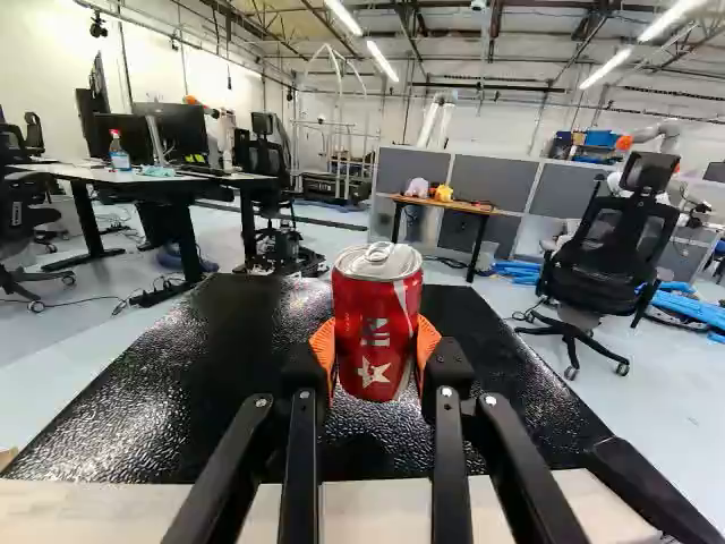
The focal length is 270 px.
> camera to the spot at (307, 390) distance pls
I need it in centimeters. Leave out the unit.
12.6
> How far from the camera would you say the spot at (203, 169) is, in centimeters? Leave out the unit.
192.1
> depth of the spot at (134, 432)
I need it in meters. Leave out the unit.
0.205
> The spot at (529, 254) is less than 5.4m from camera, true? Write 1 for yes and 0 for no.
1
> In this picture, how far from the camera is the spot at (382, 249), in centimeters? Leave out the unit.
17.4
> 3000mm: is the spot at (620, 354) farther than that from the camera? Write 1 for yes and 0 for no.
0
